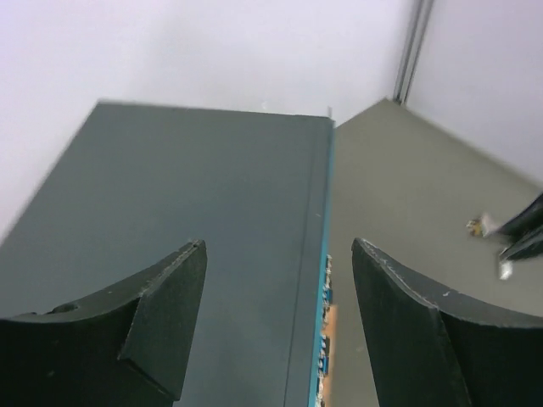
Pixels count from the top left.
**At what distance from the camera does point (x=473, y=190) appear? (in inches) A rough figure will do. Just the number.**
27

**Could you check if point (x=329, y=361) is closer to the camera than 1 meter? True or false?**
true

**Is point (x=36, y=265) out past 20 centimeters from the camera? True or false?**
true

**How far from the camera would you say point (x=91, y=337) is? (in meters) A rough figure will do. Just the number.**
0.06

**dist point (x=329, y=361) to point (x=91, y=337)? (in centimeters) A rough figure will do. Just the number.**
51

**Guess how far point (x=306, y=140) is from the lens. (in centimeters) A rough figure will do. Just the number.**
36

